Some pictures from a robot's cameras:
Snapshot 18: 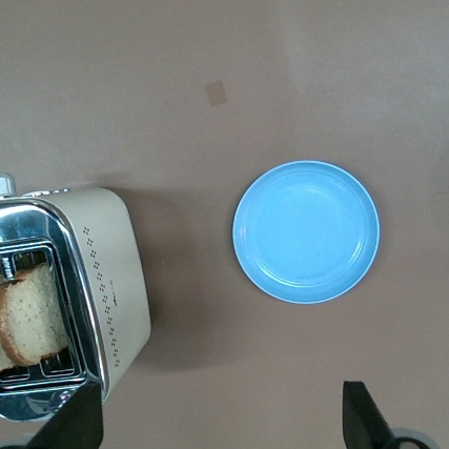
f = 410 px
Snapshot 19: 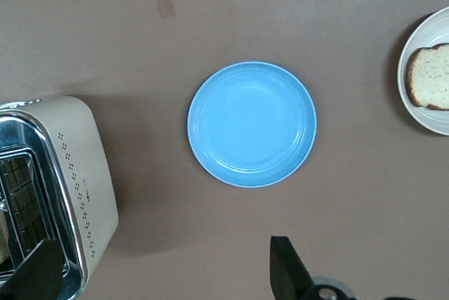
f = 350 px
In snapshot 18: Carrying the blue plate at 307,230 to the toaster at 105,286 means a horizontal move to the left in the frame.
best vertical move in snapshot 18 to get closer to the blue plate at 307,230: up
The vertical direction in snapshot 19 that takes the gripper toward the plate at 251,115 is up.
